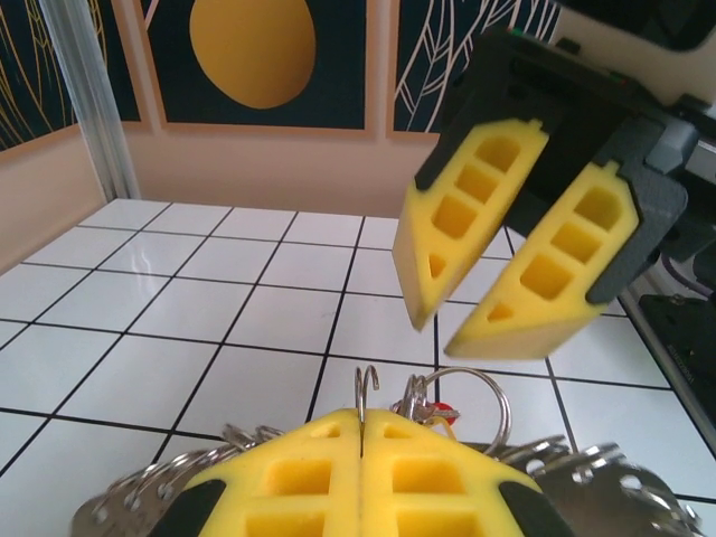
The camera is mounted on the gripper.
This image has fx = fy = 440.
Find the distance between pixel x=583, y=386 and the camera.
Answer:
about 377 millimeters
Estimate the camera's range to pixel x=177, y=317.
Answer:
about 451 millimeters
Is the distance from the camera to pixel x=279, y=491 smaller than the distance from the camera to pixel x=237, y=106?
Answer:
yes
